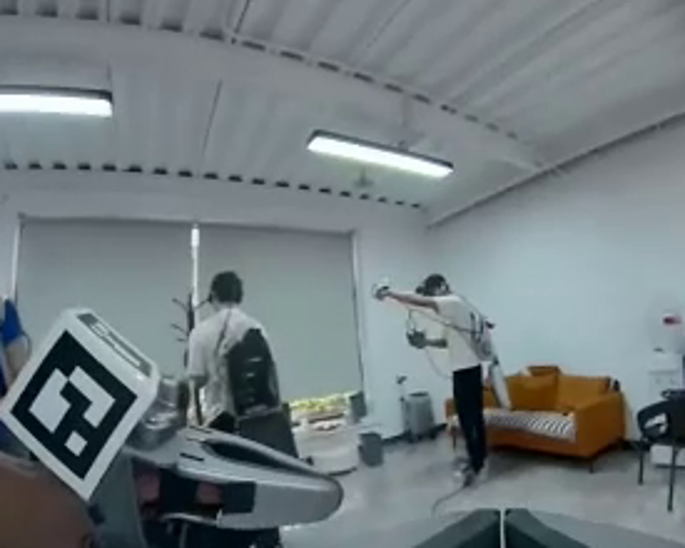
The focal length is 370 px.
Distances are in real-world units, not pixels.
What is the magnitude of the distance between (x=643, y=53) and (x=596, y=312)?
6.649 ft

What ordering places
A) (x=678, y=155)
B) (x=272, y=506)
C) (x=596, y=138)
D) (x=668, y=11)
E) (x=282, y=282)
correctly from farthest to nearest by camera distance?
(x=282, y=282)
(x=596, y=138)
(x=678, y=155)
(x=668, y=11)
(x=272, y=506)

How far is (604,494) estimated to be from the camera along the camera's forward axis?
1648mm

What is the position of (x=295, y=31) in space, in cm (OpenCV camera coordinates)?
(-35.0, -134.2, 209.2)

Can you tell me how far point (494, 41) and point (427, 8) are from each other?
46.4 centimetres

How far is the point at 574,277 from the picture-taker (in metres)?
2.808

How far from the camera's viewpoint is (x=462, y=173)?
376.1 cm

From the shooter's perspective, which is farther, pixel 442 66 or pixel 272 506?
pixel 442 66

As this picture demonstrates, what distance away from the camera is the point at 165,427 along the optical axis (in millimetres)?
230

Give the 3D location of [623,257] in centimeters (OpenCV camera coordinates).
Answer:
(214.6, -18.9, 238.7)

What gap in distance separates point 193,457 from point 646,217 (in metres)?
3.133

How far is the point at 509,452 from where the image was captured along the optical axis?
112.93 inches

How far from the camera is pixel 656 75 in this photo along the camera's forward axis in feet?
6.144

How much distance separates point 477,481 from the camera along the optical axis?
2.405m

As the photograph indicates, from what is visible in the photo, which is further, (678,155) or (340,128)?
(340,128)

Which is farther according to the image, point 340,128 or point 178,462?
point 340,128

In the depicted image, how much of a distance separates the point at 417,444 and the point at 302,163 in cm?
297.5

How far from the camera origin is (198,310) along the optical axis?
3.814 m

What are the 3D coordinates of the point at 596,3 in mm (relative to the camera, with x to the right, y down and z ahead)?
(1183, -1546, 1519)

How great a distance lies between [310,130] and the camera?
10.327ft

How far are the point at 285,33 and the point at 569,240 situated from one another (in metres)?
2.634

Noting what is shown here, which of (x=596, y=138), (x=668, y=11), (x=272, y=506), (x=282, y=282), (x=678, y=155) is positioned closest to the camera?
(x=272, y=506)

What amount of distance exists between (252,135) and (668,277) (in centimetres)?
344.9
